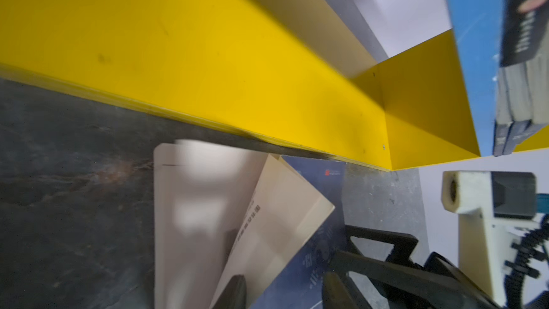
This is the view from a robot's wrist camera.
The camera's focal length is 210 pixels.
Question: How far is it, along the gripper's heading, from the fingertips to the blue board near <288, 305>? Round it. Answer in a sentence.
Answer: Along the tool axis, the blue board near <288, 305> sits beyond the tool tip by 0.04 m.

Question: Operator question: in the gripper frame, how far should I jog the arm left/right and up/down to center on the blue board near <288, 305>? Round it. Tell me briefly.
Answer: It's 0.01 m right and 0.07 m down.

